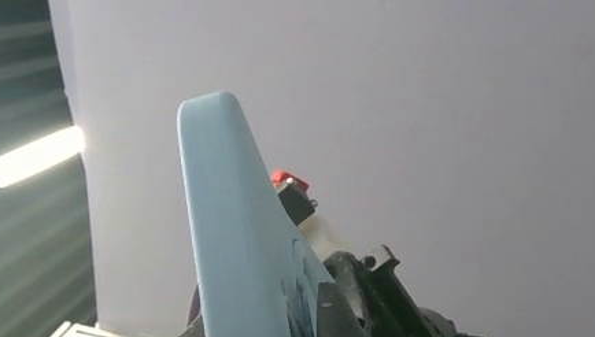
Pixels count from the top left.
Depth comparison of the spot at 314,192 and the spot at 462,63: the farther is the spot at 314,192.
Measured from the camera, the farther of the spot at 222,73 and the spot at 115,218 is the spot at 115,218.
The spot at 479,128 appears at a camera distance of seventy centimetres.
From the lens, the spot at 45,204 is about two hundred seventy-one centimetres away.
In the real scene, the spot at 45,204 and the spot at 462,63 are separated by two hundred forty-five centimetres, point to point.
